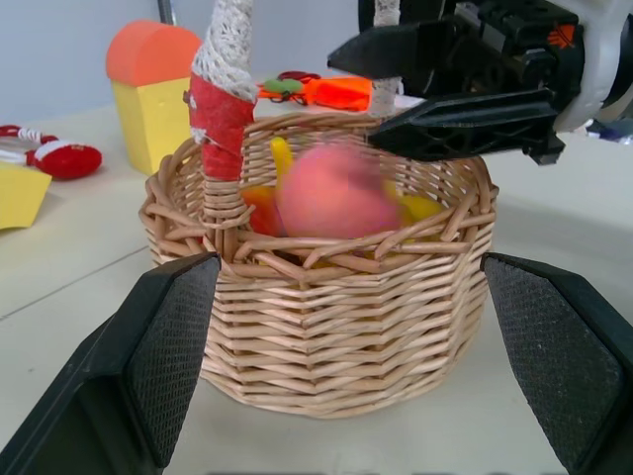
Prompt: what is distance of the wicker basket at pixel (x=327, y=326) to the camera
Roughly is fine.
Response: About 16 cm

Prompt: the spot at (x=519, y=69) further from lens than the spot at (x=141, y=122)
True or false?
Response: False

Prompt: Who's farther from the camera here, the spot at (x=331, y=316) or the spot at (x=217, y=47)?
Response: The spot at (x=331, y=316)

